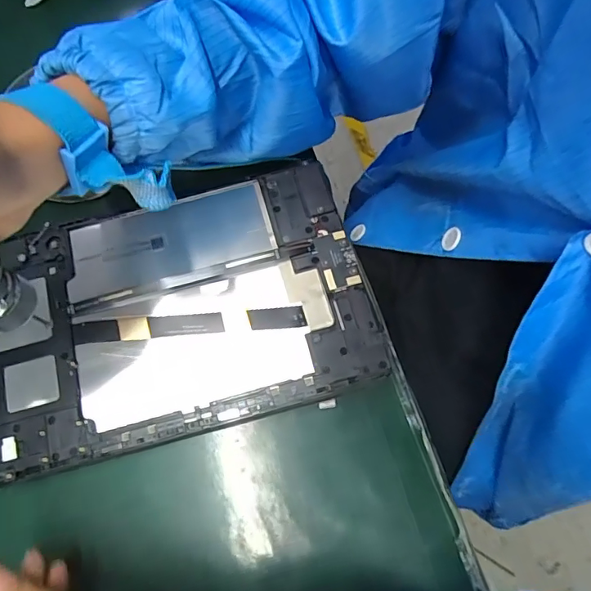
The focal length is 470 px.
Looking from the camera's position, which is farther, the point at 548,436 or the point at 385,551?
the point at 548,436

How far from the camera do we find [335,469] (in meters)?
0.293

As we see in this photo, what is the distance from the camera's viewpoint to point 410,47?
0.901 feet

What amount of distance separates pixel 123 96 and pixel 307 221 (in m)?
0.140

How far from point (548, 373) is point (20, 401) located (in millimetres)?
364

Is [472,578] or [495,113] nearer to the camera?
[472,578]

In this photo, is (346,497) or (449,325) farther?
(449,325)

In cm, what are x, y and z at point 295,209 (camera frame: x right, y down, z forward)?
(0.0, -5.7, 30.5)

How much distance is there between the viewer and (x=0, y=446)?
0.268 metres

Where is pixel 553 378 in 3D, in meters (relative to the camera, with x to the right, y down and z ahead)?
(0.166, 0.052, 0.318)

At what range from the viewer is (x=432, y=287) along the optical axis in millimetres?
423

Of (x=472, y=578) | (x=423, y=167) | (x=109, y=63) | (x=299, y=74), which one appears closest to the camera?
(x=109, y=63)

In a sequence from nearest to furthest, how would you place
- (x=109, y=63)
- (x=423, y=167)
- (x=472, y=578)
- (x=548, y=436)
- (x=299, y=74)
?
(x=109, y=63)
(x=299, y=74)
(x=472, y=578)
(x=548, y=436)
(x=423, y=167)

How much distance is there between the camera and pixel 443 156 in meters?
0.368

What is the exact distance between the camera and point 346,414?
30.2 cm

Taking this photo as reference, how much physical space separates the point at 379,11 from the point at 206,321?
20.6 centimetres

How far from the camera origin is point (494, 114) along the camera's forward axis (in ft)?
1.087

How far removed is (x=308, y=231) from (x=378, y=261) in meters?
0.181

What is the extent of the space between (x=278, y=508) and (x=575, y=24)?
0.990ft

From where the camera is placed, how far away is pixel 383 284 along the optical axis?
464 mm

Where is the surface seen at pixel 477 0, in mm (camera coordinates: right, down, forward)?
(104, -169, 264)

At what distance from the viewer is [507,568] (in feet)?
3.185

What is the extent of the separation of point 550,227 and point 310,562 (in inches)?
9.92
